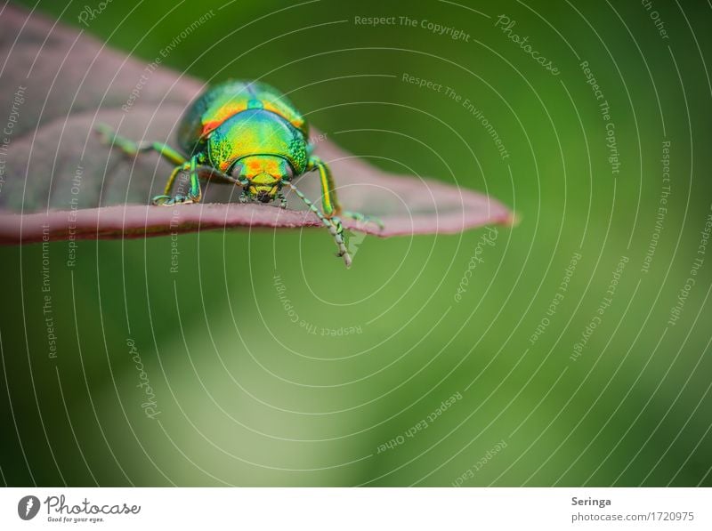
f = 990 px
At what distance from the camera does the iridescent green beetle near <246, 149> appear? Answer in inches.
1.4 inches
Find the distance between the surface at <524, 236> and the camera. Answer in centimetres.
4.0 centimetres
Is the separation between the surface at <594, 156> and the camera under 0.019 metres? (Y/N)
N
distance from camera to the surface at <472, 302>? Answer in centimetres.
4.0 centimetres
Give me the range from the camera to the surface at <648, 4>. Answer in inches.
1.7 inches
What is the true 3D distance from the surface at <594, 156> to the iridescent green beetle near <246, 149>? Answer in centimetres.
1.5 centimetres
